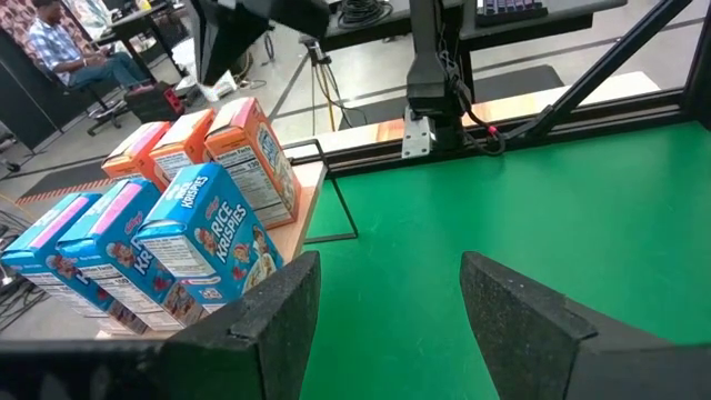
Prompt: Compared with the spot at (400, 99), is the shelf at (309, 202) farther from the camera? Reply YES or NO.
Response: NO.

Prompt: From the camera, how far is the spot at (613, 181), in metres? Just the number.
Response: 0.493

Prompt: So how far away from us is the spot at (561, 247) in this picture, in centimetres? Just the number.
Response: 44.3

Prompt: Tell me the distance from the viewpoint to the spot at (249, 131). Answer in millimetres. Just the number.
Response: 333

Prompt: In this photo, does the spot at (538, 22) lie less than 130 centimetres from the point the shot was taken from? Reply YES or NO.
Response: YES.

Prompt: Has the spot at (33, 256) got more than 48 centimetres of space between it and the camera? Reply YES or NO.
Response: NO.

